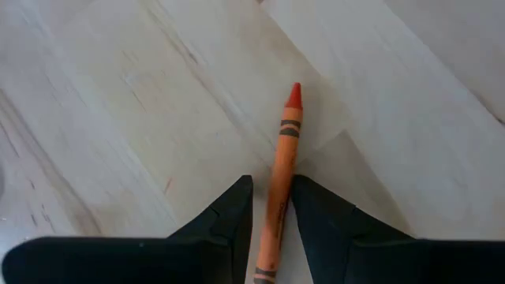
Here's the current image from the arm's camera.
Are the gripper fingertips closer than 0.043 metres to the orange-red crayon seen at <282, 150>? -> Yes
